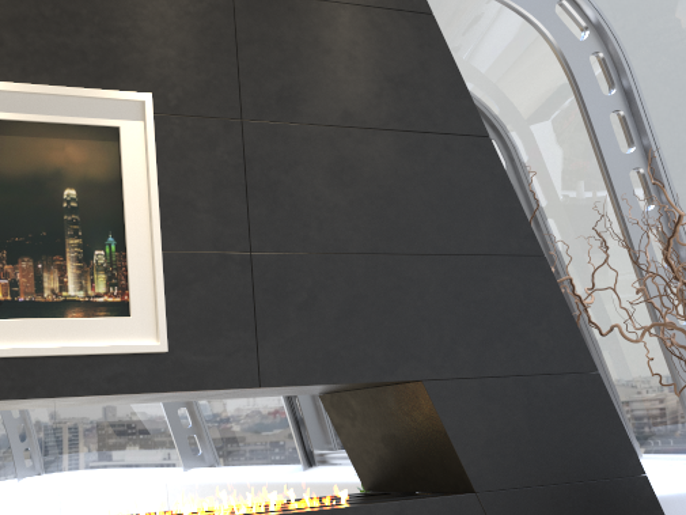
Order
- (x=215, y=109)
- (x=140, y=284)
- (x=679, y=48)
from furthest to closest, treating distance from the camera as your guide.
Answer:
1. (x=679, y=48)
2. (x=215, y=109)
3. (x=140, y=284)

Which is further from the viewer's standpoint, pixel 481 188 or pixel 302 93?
pixel 481 188

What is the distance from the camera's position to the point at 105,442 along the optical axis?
3.90 m

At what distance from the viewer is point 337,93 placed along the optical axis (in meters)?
4.13

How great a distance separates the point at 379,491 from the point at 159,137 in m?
1.55

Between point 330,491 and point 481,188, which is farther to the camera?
point 481,188

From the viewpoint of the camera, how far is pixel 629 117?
605 cm

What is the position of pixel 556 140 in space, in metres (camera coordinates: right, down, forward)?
(1.01, -0.55, 5.82)

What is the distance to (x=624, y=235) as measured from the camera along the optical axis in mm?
5778

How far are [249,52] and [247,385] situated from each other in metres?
1.09

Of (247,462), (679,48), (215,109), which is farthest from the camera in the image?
(679,48)

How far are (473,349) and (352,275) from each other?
1.77ft

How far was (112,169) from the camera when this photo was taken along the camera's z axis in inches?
144

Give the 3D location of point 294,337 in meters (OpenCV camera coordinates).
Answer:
(-0.16, 0.26, 3.89)

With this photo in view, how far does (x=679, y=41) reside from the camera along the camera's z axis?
19.2 feet

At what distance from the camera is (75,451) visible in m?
3.85

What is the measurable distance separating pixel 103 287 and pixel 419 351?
44.7 inches

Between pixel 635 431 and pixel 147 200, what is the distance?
10.0ft

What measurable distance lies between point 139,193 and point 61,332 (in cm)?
50

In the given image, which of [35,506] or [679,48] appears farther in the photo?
[679,48]

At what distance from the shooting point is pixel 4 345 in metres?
3.41

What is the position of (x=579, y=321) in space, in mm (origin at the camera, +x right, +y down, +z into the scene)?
(1115, 304, 5720)

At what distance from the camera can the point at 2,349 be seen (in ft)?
11.1
